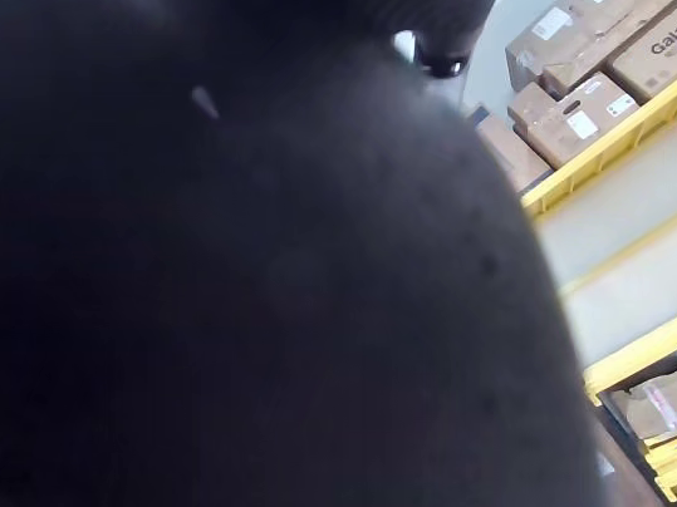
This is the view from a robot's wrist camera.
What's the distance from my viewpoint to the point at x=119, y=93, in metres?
Somewhere near 0.087 metres.

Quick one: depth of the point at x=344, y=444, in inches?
Roughly 2.5 inches from the viewpoint.

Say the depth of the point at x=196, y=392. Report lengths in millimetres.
About 79 millimetres.

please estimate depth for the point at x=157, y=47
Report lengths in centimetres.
I'd estimate 8.5 centimetres.

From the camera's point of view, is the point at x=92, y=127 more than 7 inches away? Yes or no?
No.

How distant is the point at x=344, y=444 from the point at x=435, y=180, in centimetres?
It comes to 4.6 centimetres.

